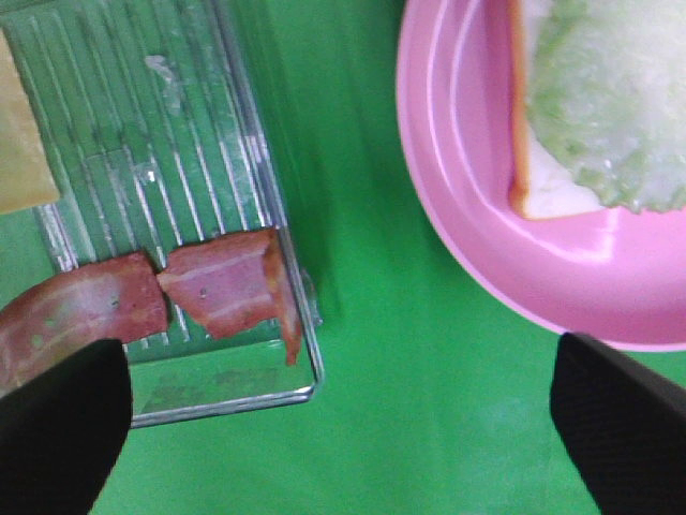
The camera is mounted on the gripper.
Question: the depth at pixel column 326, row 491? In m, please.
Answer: Depth: 0.290 m.

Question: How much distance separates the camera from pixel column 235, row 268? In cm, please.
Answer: The depth is 25.3 cm.

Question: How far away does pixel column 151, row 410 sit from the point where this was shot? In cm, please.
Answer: 23.1 cm, roughly.

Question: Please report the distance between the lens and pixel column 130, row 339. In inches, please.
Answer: I'd estimate 10.4 in.

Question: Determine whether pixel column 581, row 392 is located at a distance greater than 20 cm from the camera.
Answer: No

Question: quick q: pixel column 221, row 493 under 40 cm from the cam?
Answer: Yes

